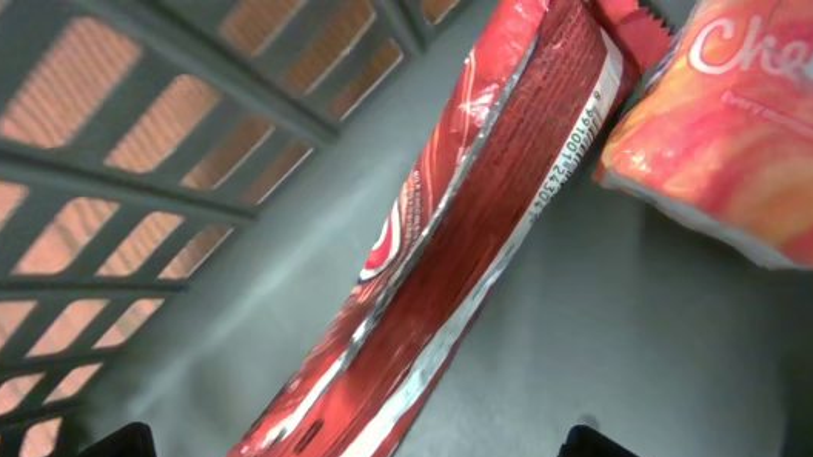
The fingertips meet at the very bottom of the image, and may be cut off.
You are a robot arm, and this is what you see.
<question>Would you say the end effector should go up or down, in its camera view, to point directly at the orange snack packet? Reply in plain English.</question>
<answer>Up, in its own frame.</answer>
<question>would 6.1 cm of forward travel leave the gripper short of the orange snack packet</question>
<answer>No</answer>
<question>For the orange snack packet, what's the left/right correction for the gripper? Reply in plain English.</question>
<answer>Estimate: 8.1 cm right.</answer>
